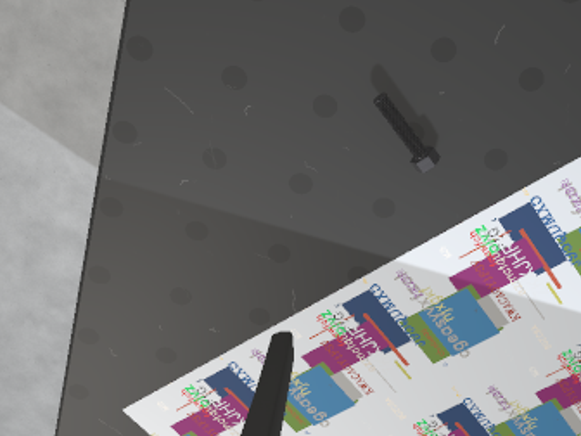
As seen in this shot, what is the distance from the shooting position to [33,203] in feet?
4.252

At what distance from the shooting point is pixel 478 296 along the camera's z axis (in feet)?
0.967

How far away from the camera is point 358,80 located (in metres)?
0.253

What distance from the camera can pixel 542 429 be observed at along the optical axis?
1.079ft
